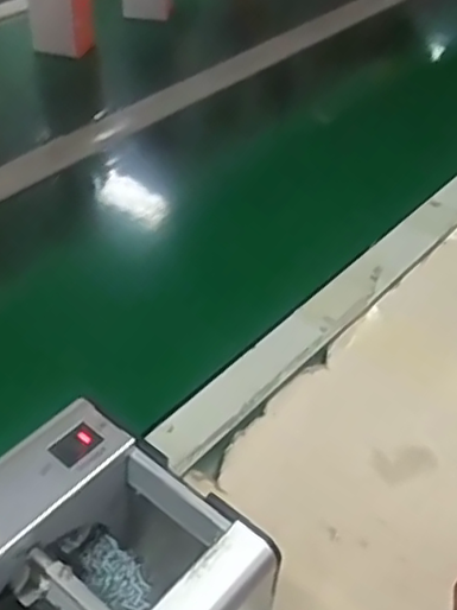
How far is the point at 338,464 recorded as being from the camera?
520 mm

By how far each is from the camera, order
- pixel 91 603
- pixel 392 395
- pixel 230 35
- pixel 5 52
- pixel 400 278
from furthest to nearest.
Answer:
pixel 230 35 > pixel 5 52 > pixel 400 278 > pixel 392 395 > pixel 91 603

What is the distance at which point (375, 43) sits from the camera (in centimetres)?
118.6

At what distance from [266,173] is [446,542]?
1.00m

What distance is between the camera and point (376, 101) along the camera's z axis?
4.205 feet

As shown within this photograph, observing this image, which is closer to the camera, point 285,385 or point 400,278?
point 285,385

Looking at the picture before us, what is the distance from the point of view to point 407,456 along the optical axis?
52.6cm

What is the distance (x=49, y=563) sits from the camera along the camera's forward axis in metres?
0.33

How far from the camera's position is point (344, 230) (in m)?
1.47

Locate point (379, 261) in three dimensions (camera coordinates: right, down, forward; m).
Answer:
(0.132, -0.038, 0.662)

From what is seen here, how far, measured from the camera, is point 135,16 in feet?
3.43

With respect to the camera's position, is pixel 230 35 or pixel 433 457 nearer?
pixel 433 457

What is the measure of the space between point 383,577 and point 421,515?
0.05 m

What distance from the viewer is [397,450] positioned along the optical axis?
0.53m

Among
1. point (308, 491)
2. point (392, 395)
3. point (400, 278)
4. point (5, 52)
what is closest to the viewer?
point (308, 491)

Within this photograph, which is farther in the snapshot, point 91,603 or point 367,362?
point 367,362

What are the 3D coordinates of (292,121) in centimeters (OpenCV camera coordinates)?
(11.4, -32.4, 133.7)

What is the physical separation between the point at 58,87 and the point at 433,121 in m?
0.65

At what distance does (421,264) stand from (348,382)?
0.16 metres

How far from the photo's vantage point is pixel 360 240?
147.9 centimetres

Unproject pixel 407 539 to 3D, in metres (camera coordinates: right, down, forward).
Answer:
(0.114, 0.148, 0.486)

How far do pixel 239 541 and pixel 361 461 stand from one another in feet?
0.73

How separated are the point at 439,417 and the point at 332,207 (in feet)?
3.09
